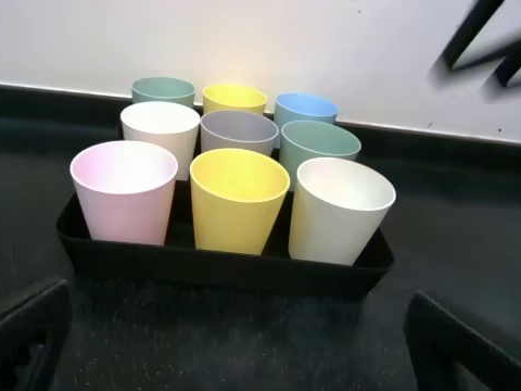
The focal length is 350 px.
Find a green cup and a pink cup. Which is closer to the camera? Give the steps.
Green cup: at (152, 88), depth ≈ 44.6 cm
Pink cup: at (123, 169), depth ≈ 29.1 cm
Depths: 29.1 < 44.6
Answer: pink cup
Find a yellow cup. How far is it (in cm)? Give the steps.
Location: (241, 180)
Edge pixels: (232, 251), (242, 150)
Size in the image = √((242 − 232)² + (251 − 150)²) = 101 px
True size ≈ 8.4 cm
Depth = focal length × true size / size in the image = 350 × 8.4 / 101 = 29.1 cm
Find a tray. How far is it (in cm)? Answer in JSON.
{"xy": [105, 260], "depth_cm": 26.9}
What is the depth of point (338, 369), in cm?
23.7
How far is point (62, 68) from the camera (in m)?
0.49
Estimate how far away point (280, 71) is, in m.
0.47
